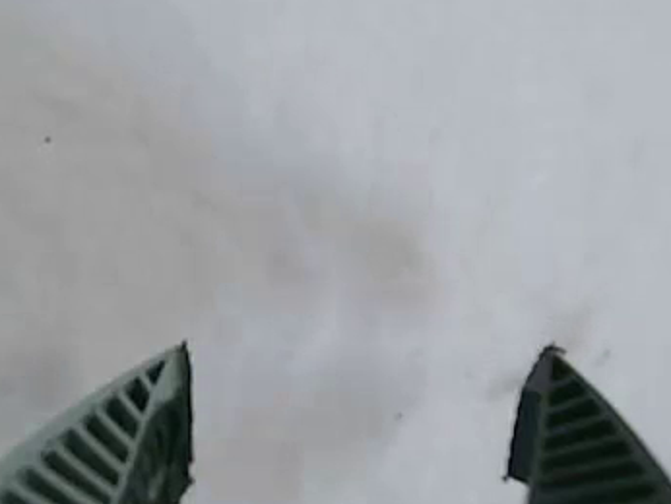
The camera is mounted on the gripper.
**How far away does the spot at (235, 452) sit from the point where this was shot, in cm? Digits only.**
13.6

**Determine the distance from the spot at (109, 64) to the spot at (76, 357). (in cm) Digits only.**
4.6

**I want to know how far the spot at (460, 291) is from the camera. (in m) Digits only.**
0.139

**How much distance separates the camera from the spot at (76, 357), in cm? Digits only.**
13.3

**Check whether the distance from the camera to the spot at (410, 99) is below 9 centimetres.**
no

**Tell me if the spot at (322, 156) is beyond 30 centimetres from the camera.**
no

